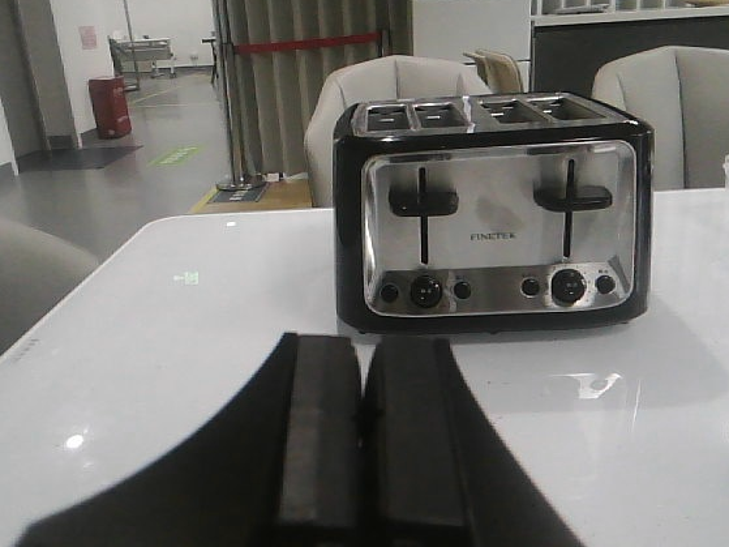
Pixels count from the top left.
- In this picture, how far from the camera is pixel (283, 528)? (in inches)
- The camera is 2.9 inches from pixel (283, 528).
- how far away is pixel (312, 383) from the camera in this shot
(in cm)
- Maybe 10.2 centimeters.
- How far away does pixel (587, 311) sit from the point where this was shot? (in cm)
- Estimated at 52.6 centimeters.
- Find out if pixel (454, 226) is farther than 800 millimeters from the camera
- No.
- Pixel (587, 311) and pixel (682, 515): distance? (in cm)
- It's about 19.5 centimeters.
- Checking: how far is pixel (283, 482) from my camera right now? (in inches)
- About 3.1 inches.
